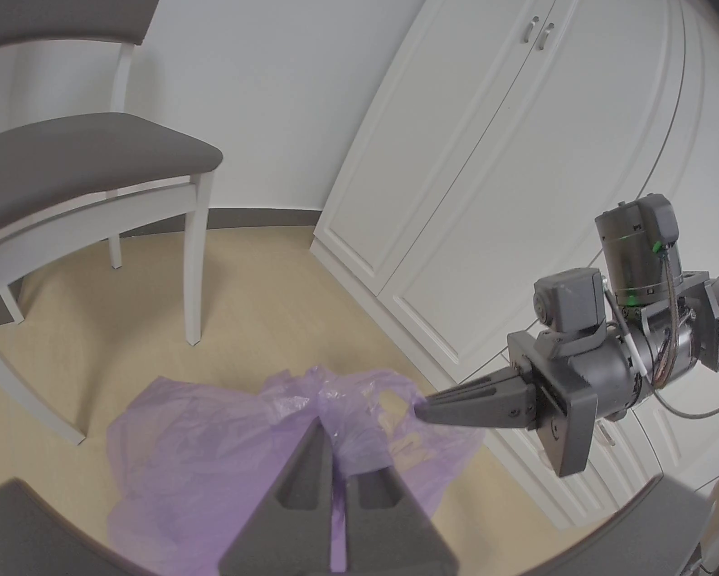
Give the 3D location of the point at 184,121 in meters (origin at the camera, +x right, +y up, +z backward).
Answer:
(-0.504, 0.508, -0.493)

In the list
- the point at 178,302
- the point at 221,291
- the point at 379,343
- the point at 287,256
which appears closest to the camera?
the point at 178,302

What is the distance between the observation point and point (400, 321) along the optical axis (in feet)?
2.574

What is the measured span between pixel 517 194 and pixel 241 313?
0.796m

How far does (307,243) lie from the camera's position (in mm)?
1077

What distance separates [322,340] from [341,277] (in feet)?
1.067

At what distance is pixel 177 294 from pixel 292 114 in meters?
0.743

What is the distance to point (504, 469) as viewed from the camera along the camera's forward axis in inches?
23.89

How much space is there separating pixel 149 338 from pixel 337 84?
1064mm

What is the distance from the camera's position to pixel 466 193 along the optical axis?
1.930 feet

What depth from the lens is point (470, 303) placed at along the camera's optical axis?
63.9 centimetres

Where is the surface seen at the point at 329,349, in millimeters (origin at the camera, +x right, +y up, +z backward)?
(-87, -181, -675)

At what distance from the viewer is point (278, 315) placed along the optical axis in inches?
26.52

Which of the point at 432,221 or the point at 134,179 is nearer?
the point at 134,179

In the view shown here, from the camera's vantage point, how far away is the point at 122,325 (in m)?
0.387

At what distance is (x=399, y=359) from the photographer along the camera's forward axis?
788mm

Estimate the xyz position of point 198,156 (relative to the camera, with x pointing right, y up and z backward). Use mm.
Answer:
(-190, 162, -222)

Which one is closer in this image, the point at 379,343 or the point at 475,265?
the point at 475,265

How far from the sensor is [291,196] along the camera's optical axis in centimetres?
101.0

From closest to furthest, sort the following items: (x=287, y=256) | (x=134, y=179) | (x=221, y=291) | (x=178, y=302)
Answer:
(x=134, y=179) → (x=178, y=302) → (x=221, y=291) → (x=287, y=256)

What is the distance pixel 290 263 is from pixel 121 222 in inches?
28.47

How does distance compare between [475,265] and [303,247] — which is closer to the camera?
[475,265]

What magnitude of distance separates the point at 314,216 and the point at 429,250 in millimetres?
728
